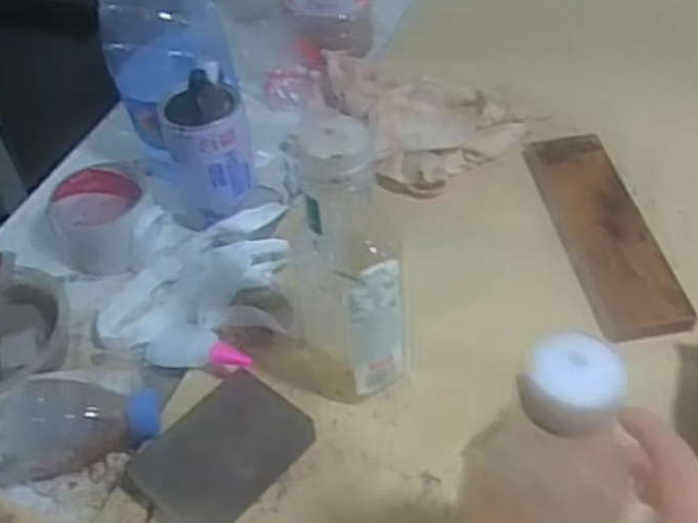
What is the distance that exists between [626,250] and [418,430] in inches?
8.75

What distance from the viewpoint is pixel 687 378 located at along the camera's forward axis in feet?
1.829

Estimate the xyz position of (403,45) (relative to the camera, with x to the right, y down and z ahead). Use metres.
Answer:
(0.060, -0.235, 0.902)

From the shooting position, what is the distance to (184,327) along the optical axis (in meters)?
0.618

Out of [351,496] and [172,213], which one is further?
[172,213]

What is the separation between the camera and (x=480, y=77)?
2.754 feet

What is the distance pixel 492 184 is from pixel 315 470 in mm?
299

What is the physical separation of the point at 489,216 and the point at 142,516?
0.349 metres

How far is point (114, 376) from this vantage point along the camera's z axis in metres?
0.607

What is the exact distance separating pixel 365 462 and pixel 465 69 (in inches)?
18.51

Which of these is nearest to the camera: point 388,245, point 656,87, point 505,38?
point 388,245

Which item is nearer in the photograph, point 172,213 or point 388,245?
point 388,245

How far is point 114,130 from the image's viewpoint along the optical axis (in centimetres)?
81.2

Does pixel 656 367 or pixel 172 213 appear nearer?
pixel 656 367

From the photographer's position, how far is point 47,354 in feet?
1.979

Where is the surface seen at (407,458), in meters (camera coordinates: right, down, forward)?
(0.038, 0.128, 0.536)

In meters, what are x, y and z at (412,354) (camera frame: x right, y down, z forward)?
(0.044, 0.065, 0.579)

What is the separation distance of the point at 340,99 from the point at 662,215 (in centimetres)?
31.8

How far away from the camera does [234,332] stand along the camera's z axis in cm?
61.2

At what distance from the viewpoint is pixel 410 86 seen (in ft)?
2.466

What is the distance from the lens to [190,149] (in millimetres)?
638

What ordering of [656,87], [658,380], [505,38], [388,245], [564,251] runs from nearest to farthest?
[388,245], [658,380], [564,251], [656,87], [505,38]

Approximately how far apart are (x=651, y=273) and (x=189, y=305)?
1.142 feet
